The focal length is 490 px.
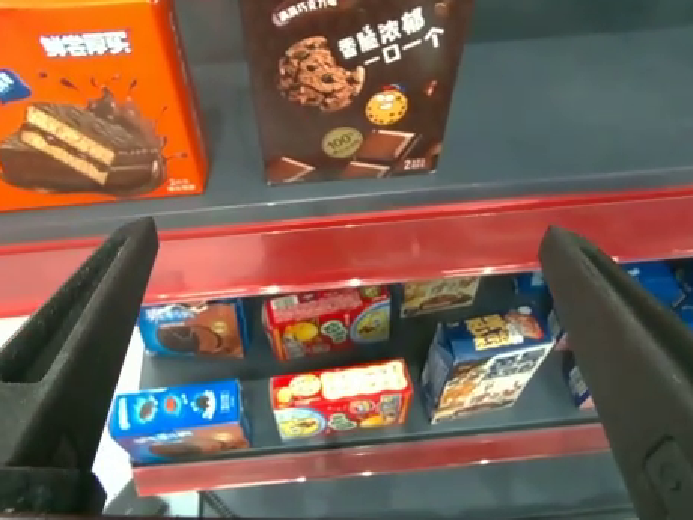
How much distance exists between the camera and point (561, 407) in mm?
575

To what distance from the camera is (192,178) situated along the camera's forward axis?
0.226 m

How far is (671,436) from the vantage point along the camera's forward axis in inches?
3.21

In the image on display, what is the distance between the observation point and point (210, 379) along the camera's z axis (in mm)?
577

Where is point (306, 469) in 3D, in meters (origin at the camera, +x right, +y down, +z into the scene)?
(-0.045, 0.231, 0.542)

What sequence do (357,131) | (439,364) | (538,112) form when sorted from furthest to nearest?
(439,364)
(538,112)
(357,131)

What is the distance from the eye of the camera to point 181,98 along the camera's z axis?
196 mm

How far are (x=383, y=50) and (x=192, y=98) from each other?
84mm

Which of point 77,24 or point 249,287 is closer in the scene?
point 77,24

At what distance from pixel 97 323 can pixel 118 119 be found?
0.135m

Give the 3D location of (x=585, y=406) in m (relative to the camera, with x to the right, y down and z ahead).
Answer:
(0.267, 0.165, 0.578)

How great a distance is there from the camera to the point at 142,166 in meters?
0.216

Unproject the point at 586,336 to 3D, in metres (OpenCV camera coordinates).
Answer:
(0.050, 0.016, 0.107)

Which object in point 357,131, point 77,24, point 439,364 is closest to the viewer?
point 77,24

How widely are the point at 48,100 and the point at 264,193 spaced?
0.097 m

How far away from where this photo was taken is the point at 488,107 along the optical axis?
0.284 metres

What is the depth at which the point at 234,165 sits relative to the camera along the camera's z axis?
248 millimetres

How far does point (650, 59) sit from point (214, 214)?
29.0cm

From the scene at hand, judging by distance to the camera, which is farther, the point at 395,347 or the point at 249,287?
the point at 395,347

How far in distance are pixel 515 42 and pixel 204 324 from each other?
412 mm

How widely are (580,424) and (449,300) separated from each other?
0.195 m

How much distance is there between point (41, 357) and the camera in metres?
0.081

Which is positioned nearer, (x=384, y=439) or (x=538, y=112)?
(x=538, y=112)
